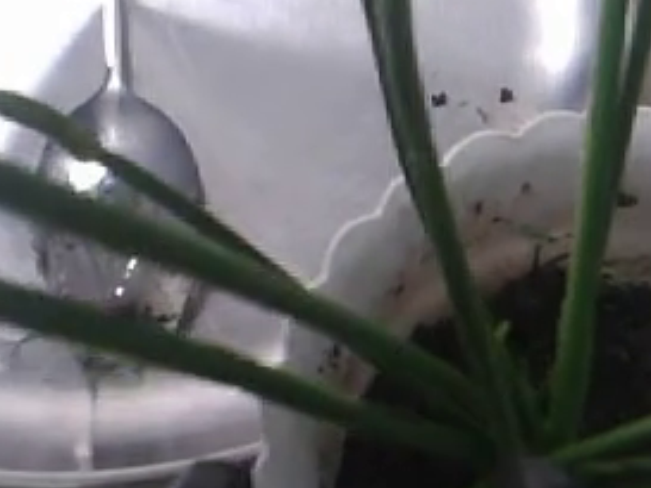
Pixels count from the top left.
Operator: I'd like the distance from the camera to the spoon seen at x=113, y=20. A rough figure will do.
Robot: Looks like 300 millimeters.
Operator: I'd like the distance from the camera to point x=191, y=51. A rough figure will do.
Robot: Looks like 298 millimeters.
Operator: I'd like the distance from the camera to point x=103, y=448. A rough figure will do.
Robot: Looks like 248 millimeters.
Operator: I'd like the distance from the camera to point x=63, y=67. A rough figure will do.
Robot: Looks like 294 millimeters.
